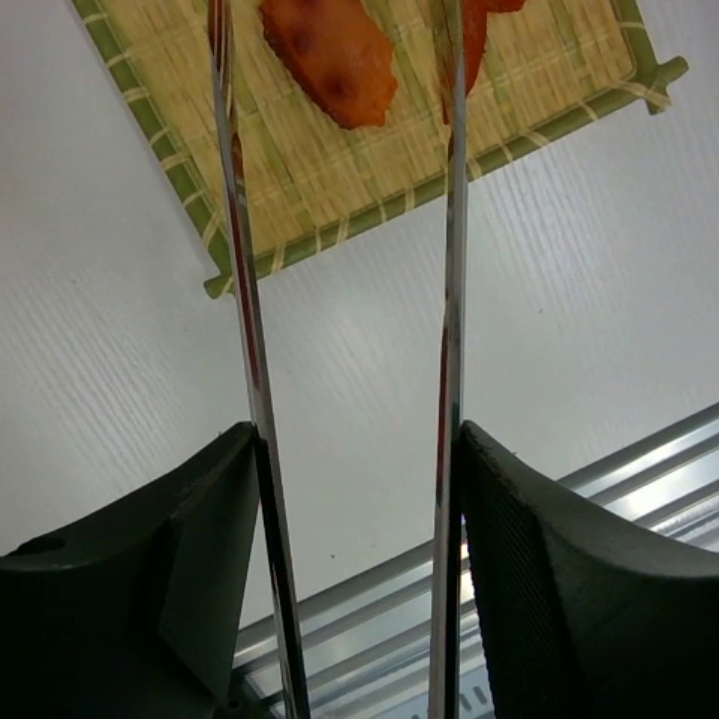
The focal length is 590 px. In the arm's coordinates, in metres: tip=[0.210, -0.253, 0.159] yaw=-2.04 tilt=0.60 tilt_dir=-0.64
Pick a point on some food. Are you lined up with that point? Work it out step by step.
Food: pixel (331, 45)
Spot straight below the gripper: (322, 318)
Offset right in the image ≈ 0.004 m
Offset up in the image ≈ 0.115 m
Image right, in the arm's axes = (cos(yaw), sin(yaw)) = (cos(-2.04), sin(-2.04)) = (-0.452, -0.892)
Image up, in the arm's axes = (-sin(yaw), cos(yaw)) = (0.892, -0.452)
Move = offset right * image right + offset up * image up = 0.004 * (-0.452, -0.892) + 0.115 * (0.892, -0.452) = (0.101, -0.056) m
Target = tip + move = (0.210, -0.253) + (0.101, -0.056) = (0.311, -0.309) m
Distance to move = sqrt(0.101^2 + (-0.056)^2) = 0.115 m
Lined up (within 0.02 m)? 0.115 >= 0.02, so no
